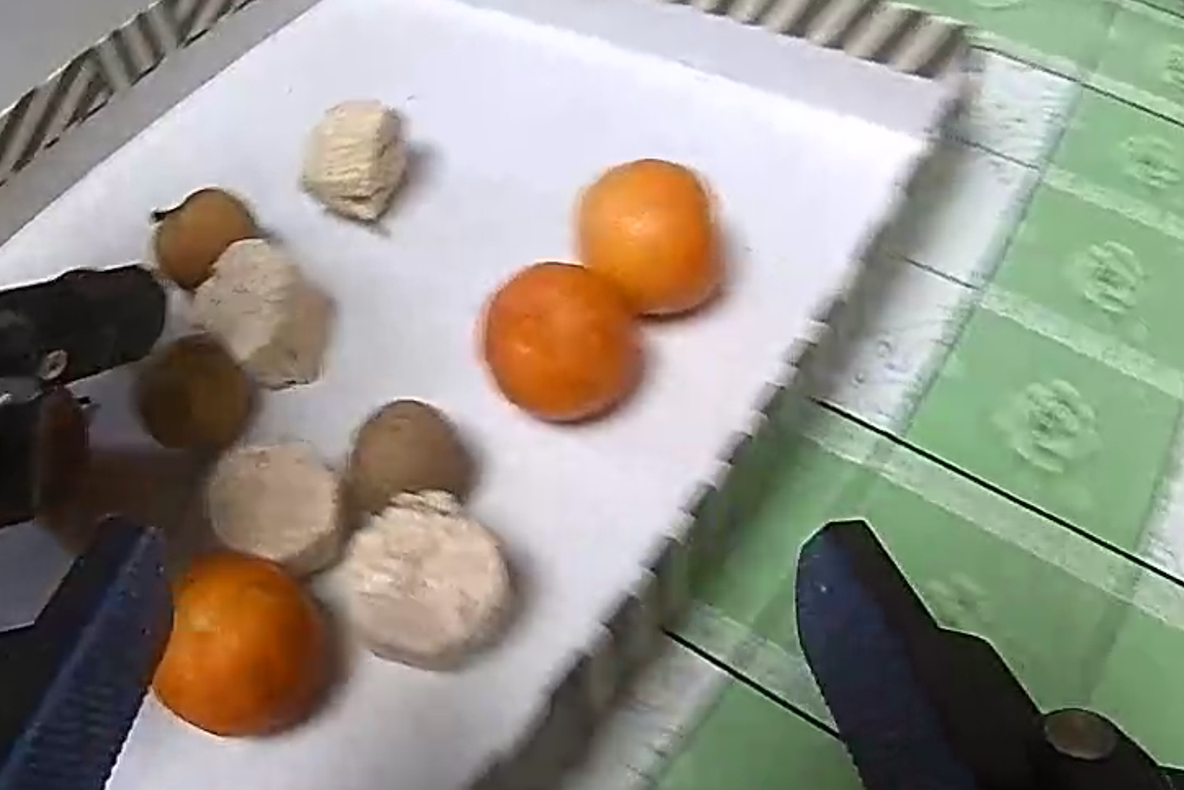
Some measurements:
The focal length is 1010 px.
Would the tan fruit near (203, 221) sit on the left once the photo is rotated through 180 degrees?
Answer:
no
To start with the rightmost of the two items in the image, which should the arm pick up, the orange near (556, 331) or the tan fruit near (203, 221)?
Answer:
the orange
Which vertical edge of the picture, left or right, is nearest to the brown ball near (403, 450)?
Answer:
left
